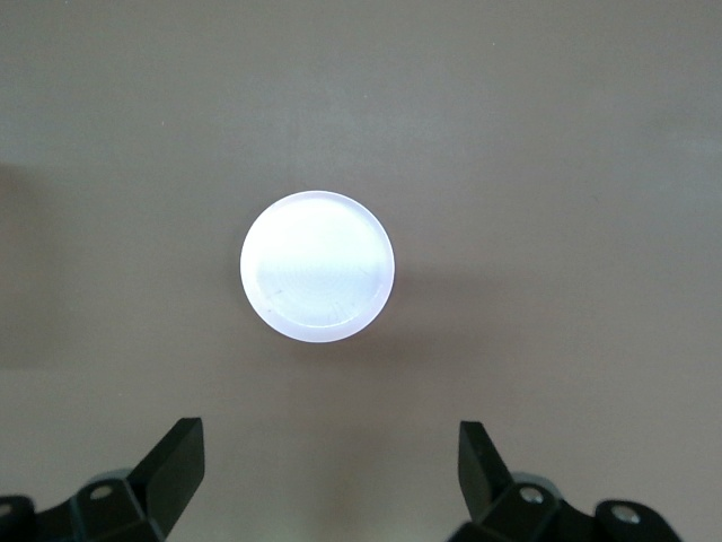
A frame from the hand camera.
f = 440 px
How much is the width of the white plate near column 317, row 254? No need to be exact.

18 cm

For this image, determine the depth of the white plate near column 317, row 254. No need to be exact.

53 cm

